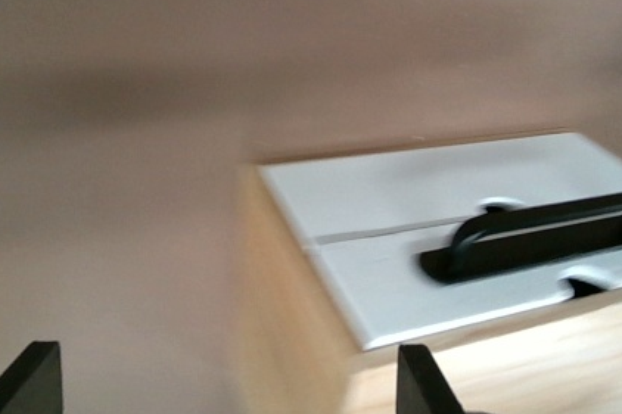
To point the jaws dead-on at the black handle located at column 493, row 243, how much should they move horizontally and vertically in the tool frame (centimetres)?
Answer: 15.6 centimetres right, then 2.2 centimetres down
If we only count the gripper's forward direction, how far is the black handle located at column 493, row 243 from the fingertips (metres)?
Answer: about 0.202 metres
